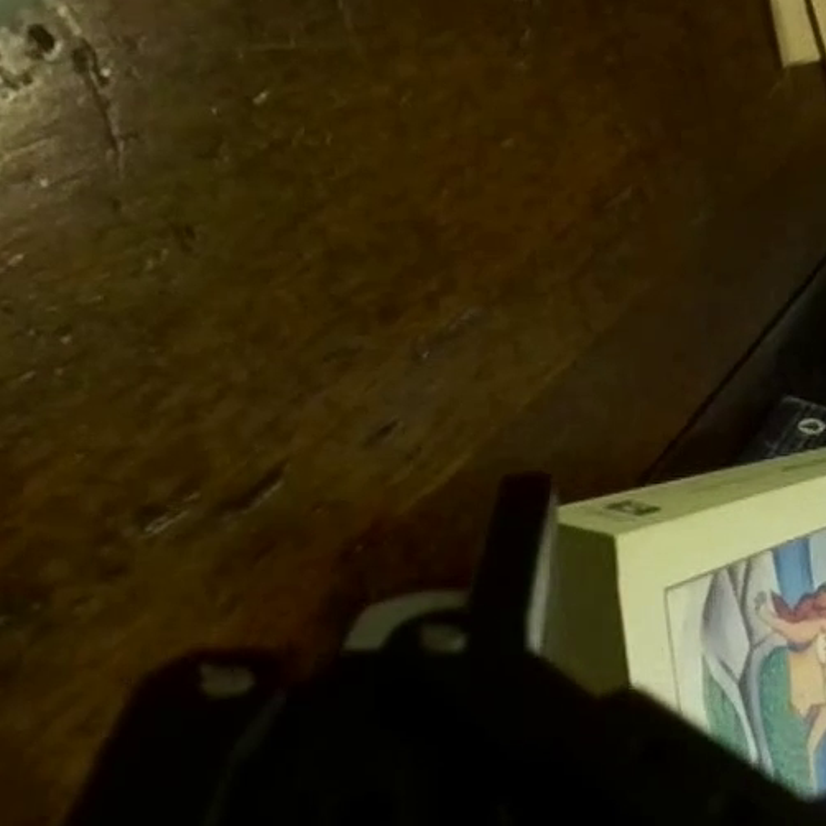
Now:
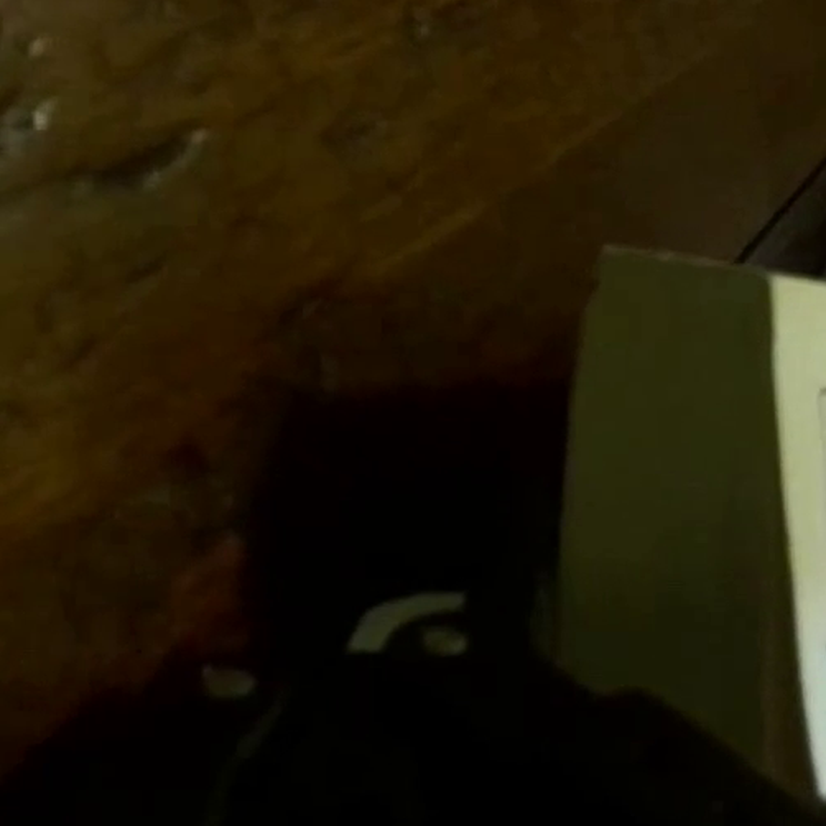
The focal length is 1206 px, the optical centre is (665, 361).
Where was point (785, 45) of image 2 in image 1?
[729, 245]
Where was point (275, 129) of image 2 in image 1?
[332, 446]
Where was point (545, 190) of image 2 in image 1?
[522, 421]
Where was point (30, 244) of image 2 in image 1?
[200, 554]
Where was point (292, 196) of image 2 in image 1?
[345, 482]
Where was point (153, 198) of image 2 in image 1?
[264, 509]
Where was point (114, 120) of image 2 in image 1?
[240, 473]
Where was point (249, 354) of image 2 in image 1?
[323, 582]
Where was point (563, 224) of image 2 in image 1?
[538, 439]
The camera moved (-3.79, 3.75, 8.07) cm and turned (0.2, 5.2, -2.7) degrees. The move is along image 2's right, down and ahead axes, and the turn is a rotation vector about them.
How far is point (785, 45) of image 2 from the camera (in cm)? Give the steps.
Match in image 1: (729, 245)
Lens distortion: small
With the camera's turn undone = (729, 245) rotated by (-0.2, -5.2, 2.7) degrees = (625, 250)
Parallax in y = 250 - 45 = 205 px
Pixels from centre = 250 - 361 = -111 px
Depth = (focal length * move down - pixels from centre * move ahead) / parallax = (1206 * 3.75 - (-111) * 8.07) / 205 = (4522.5 - (-895.77)) / 205 = 5418.27 / 205 = 26.4 cm
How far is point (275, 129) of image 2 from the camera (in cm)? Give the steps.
Match in image 1: (332, 446)
Lens distortion: small
With the camera's turn undone = (332, 446) rotated by (-0.2, -5.2, 2.7) degrees = (207, 434)
Parallax in y = 434 - 129 = 305 px
Pixels from centre = 434 - 361 = 73 px
Depth = (focal length * move down - pixels from centre * move ahead) / parallax = (1206 * 3.75 - 73 * 8.07) / 305 = (4522.5 - 589.11) / 305 = 3933.39 / 305 = 12.9 cm
